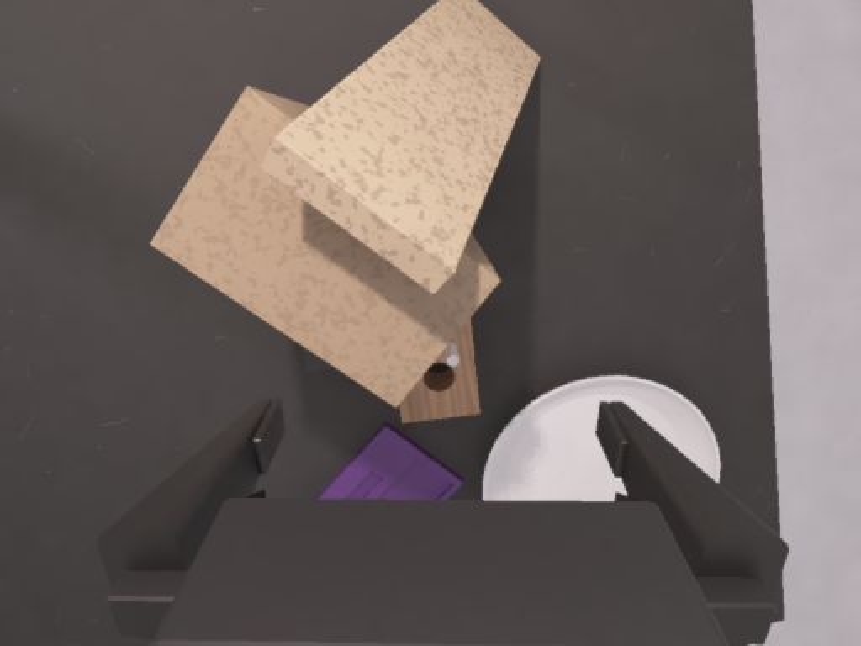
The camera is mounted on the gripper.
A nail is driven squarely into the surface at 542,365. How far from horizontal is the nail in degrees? 90
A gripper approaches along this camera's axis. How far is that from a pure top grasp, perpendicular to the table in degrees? 18
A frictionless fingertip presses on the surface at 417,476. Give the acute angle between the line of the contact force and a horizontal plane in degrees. 89
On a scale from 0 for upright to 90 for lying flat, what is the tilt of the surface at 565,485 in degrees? 90
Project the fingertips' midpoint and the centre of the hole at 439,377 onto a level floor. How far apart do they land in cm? 10.0
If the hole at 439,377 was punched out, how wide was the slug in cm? 2.4
